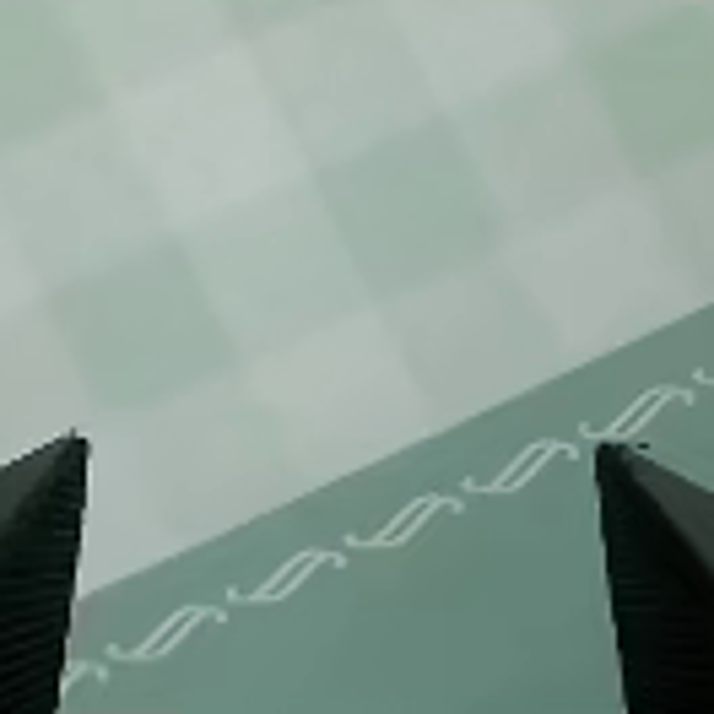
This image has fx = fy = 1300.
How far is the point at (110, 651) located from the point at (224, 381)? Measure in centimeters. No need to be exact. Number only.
8
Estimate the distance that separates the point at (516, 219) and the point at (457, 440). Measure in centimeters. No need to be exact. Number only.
6
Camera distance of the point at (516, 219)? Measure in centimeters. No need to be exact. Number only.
35
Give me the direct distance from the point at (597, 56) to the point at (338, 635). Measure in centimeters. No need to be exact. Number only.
17
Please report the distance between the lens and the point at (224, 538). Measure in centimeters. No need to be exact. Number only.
34
